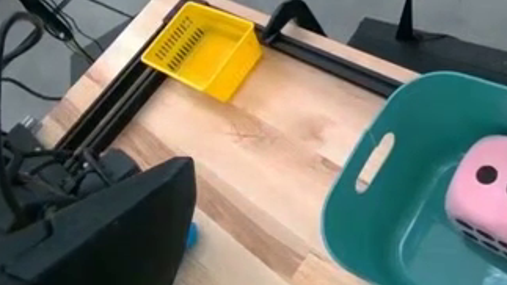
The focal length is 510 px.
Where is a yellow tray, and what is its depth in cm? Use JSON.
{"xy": [203, 50], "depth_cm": 76.7}
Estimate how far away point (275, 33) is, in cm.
70.4
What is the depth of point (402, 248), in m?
0.49
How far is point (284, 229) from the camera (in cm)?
55.5
